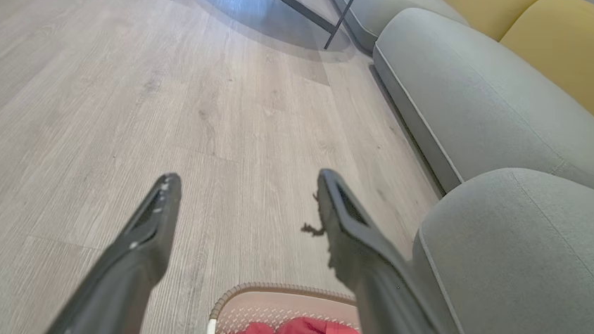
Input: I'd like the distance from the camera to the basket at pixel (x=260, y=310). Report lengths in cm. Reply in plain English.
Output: Maybe 51.4 centimetres.
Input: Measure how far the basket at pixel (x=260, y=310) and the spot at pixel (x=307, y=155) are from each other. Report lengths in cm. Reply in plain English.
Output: 54.3 centimetres or so.
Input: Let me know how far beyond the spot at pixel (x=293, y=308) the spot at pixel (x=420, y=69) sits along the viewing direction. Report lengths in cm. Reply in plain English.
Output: Roughly 81.4 centimetres farther from the camera.
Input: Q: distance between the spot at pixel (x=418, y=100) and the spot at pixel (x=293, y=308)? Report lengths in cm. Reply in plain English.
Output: My estimate is 100.9 centimetres.
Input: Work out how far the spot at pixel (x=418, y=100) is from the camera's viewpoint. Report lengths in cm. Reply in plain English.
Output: Somewhere near 130.6 centimetres.
